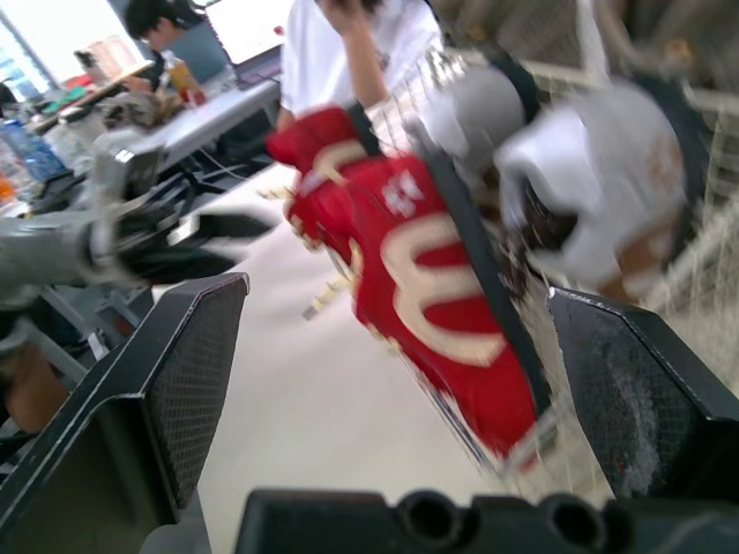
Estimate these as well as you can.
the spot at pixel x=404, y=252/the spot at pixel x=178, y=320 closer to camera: The spot at pixel x=178, y=320.
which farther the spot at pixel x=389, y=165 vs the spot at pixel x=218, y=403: The spot at pixel x=389, y=165.
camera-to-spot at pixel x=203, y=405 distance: 7.6 cm.
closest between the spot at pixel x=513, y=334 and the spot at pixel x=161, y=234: The spot at pixel x=513, y=334.
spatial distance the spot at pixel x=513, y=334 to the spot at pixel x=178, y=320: 16.1 cm.
